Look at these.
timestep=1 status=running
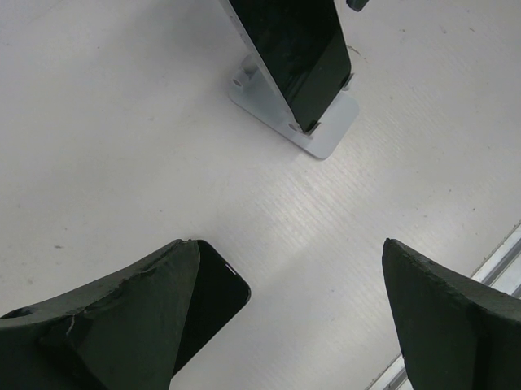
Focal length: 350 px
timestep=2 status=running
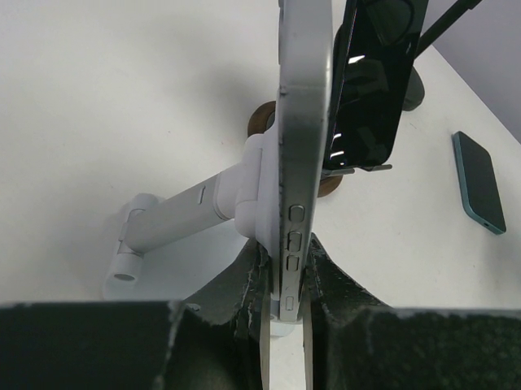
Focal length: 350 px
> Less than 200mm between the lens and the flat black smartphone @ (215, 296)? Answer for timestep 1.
No.
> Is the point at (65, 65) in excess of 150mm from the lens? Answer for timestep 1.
Yes.
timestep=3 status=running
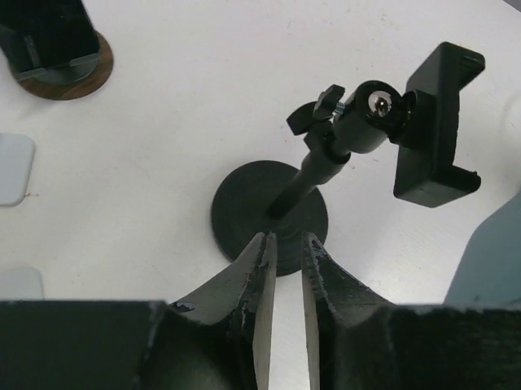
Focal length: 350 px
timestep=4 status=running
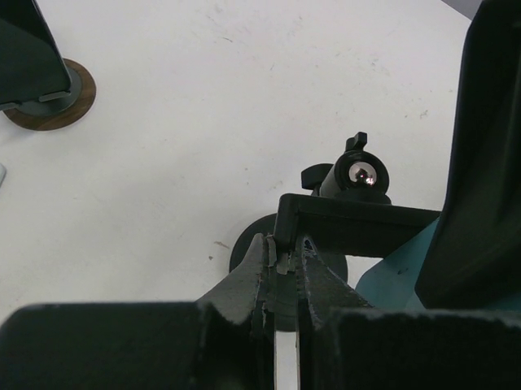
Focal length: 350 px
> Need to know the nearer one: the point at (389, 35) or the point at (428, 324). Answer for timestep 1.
That's the point at (428, 324).
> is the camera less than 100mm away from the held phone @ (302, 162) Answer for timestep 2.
Yes.
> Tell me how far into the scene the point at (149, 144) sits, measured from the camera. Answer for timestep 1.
It's 315mm away.
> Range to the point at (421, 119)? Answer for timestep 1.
About 316mm.
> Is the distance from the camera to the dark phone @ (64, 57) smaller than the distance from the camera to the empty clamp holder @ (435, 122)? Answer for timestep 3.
No.
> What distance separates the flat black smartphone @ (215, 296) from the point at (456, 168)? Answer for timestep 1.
The distance is about 244mm.
